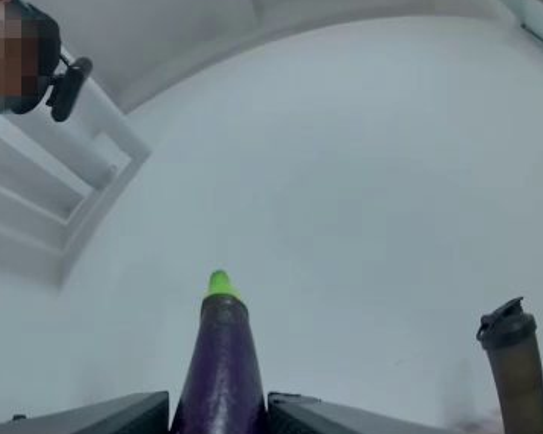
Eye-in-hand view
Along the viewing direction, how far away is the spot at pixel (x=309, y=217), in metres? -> 0.579
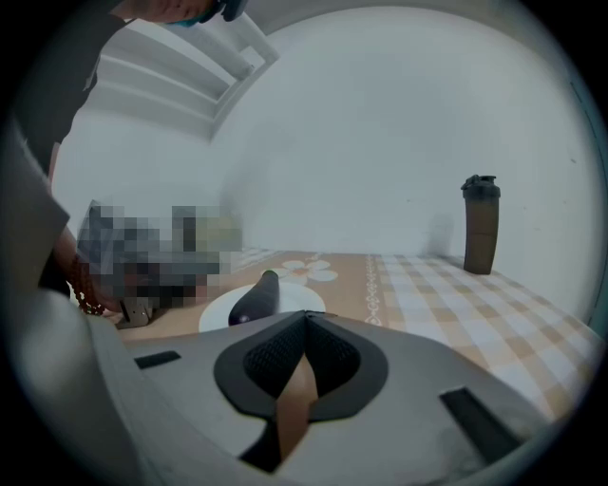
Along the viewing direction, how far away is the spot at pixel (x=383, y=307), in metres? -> 0.170
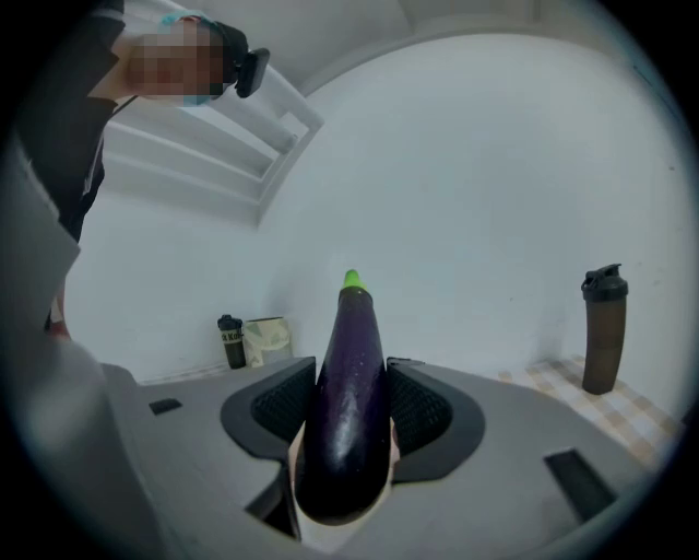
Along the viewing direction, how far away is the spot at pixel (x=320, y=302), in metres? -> 0.575
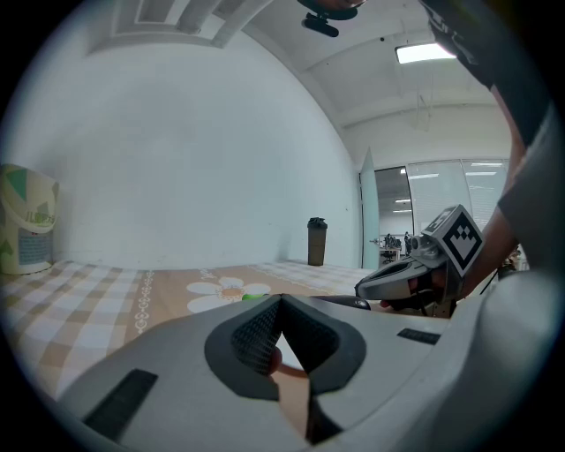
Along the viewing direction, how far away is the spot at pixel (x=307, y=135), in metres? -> 0.906
